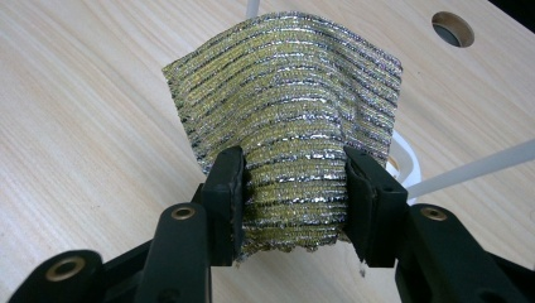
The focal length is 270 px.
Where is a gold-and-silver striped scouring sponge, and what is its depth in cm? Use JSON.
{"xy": [284, 89], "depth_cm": 9.5}
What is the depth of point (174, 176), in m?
0.177
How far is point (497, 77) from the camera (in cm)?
27.0
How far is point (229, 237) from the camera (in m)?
0.077
